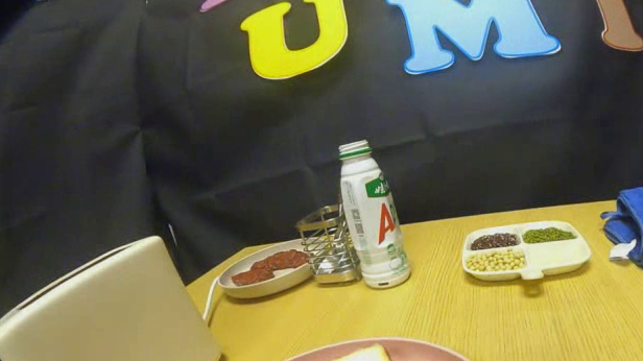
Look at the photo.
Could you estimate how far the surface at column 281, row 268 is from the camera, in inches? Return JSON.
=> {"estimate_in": 23.5}
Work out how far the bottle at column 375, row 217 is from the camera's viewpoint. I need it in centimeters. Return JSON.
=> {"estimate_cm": 41.2}
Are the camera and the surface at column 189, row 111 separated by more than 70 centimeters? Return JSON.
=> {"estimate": true}
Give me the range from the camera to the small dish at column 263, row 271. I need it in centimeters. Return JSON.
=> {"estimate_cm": 58.3}
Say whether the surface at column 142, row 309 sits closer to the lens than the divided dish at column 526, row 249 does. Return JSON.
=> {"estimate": true}
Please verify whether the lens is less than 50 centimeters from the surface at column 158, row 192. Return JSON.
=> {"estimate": false}
